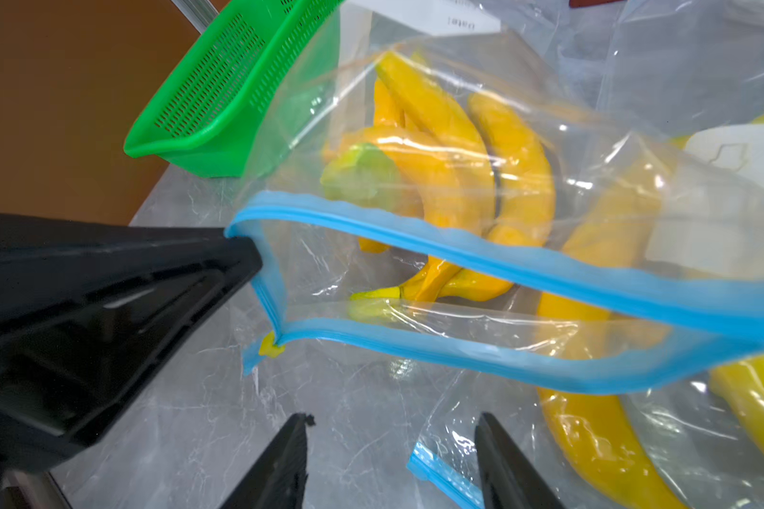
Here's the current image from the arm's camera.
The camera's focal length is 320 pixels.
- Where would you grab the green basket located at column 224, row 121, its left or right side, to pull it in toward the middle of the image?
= right
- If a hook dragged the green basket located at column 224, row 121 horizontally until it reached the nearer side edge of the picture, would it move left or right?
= left
